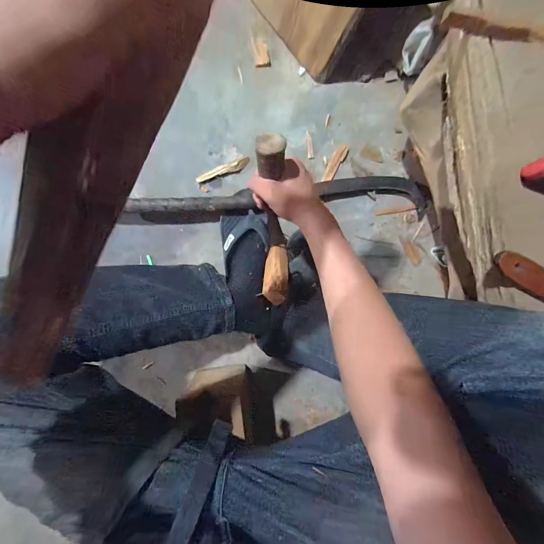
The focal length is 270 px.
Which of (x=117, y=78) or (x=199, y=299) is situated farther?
(x=199, y=299)

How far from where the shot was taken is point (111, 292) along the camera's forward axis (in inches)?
15.24

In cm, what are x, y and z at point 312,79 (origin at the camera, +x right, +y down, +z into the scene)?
(9.0, -42.6, 59.7)

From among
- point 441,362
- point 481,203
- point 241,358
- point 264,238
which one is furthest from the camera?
point 241,358

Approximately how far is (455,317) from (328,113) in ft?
1.696

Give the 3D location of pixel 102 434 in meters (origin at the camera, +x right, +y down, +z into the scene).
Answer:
(-0.223, 0.214, 0.353)

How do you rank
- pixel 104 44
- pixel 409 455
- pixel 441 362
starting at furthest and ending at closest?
pixel 441 362, pixel 409 455, pixel 104 44

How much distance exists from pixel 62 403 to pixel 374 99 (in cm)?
77.6

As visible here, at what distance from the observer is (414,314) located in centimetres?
30.8

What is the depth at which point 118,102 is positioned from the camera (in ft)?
0.410

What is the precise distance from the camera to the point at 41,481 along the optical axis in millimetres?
297

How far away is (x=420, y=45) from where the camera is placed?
51.6 cm

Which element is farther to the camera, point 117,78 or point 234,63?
point 234,63

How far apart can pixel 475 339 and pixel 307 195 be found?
23.1 centimetres

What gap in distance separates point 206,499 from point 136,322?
0.802 feet

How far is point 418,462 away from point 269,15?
79.6 centimetres

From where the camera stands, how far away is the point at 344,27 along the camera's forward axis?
1.640 feet

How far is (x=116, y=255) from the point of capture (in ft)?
1.937

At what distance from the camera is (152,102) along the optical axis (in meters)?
0.138

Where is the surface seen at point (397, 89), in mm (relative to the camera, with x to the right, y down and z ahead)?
(276, -403, 594)

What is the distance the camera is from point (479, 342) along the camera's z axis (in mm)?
236

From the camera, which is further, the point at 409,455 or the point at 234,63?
the point at 234,63

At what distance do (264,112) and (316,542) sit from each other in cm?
72.6
